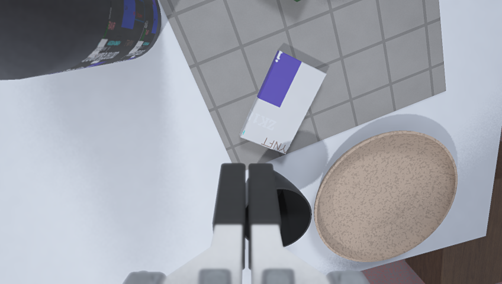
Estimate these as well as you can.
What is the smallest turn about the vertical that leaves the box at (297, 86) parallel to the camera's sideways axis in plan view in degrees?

66

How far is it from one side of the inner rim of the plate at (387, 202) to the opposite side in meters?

0.151

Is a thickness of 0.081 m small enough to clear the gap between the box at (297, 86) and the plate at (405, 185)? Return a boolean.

False

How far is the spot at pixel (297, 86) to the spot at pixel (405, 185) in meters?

0.174

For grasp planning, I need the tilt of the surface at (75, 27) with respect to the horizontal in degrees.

60

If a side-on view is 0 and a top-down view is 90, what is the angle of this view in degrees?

69

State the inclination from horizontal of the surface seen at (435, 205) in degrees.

36

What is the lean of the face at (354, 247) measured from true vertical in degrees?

57

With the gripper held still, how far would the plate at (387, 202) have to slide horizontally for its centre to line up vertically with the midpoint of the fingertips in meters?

0.191

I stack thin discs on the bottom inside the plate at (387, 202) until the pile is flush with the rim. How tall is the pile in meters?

0.018

